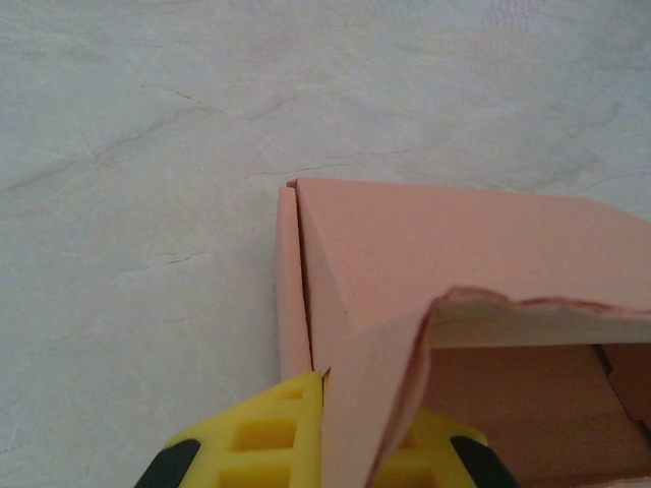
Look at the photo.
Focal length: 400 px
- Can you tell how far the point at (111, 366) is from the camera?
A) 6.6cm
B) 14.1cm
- B
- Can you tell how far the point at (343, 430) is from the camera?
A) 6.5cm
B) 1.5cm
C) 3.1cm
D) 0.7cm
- A
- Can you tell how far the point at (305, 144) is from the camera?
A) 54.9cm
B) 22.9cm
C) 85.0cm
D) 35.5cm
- B
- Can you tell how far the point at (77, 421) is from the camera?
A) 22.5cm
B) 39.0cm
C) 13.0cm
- C
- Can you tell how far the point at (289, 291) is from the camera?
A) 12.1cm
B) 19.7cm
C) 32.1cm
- A
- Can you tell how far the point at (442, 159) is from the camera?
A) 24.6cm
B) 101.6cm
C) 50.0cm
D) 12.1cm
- A
